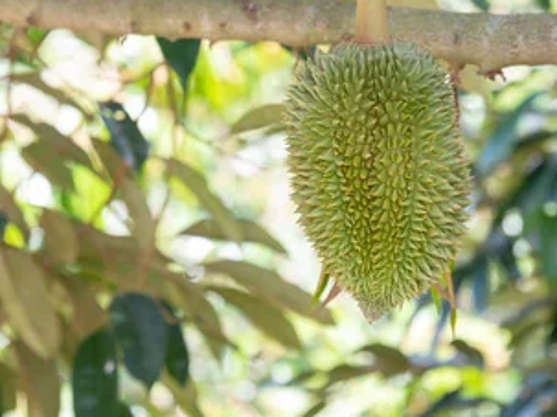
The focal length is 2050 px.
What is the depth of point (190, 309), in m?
1.775
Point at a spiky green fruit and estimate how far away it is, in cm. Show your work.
Location: (377, 169)
Endpoints: (359, 45), (396, 305)
Apparent size = sqrt((396 - 359)^2 + (305 - 45)^2) = 263 px
True size: about 15.1 cm
Depth = focal length * true size / apparent size = 2050 * 15.1 / 263 = 117.7 cm
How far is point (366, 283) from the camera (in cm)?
117.6
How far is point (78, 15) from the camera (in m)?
1.385
